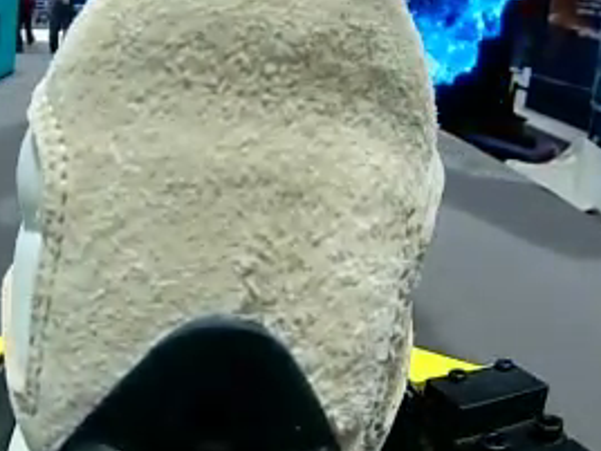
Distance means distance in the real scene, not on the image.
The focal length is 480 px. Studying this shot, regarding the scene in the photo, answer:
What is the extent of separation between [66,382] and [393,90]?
65mm

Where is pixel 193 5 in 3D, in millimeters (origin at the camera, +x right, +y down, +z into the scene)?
(-15, -31, 61)

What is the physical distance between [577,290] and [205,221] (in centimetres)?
25.6

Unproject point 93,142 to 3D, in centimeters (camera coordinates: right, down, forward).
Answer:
(-2.8, -1.1, 6.0)

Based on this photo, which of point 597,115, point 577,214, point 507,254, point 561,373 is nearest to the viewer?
point 561,373

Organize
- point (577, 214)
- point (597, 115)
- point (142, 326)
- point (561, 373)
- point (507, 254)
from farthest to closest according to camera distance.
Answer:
point (597, 115)
point (577, 214)
point (507, 254)
point (561, 373)
point (142, 326)

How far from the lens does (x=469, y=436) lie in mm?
74

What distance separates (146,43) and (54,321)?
0.042 meters

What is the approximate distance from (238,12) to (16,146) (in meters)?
0.314

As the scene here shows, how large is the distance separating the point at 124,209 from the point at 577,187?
2.107 meters

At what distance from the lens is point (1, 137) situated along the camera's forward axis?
12.37 inches

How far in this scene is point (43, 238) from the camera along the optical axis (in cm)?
6.0

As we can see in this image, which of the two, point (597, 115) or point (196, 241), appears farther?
point (597, 115)

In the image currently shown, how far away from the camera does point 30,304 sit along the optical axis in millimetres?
60

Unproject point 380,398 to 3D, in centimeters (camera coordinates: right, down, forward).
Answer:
(1.3, 2.7, 7.2)

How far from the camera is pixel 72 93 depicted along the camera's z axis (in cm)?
6.0

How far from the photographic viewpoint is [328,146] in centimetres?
6.7

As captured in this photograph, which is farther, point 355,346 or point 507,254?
point 507,254

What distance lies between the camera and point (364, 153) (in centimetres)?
6.9

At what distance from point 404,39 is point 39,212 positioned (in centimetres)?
6.3

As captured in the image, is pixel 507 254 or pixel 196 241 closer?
pixel 196 241

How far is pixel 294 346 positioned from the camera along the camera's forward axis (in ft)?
0.211

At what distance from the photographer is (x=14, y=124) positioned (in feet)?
1.154
